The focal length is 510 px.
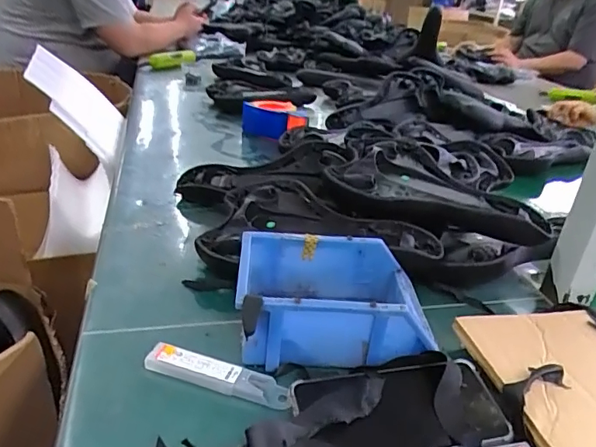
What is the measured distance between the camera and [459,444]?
381 millimetres

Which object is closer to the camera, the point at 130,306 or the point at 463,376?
the point at 463,376

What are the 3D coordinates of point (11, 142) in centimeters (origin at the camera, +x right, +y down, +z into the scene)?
(-60.4, -17.1, 107.9)

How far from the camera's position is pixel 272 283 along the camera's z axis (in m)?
0.539

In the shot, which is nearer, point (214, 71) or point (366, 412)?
point (366, 412)

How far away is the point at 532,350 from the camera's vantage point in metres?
0.464

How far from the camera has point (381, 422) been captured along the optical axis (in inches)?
15.34

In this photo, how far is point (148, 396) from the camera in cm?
41.7

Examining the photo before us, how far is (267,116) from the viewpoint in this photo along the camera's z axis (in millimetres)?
1016

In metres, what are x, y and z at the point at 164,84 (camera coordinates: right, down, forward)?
(-0.374, -0.390, 1.432)

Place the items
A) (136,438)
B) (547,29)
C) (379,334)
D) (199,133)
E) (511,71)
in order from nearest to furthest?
(136,438) → (379,334) → (199,133) → (511,71) → (547,29)

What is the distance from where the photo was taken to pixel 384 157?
0.650 m

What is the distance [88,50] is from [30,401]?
4.675 feet

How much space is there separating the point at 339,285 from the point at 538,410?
219 millimetres

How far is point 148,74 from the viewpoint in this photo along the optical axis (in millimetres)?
1504

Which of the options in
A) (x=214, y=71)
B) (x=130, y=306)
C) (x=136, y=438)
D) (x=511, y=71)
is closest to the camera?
(x=136, y=438)

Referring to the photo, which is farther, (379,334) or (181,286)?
(181,286)

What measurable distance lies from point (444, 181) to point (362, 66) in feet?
2.926

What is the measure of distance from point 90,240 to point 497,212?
0.713m

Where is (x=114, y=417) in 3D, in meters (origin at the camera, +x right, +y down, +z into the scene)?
(-0.141, 0.149, 0.393)

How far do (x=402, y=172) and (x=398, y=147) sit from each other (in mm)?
52

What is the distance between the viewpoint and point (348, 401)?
15.61 inches

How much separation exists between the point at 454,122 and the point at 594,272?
0.577 m
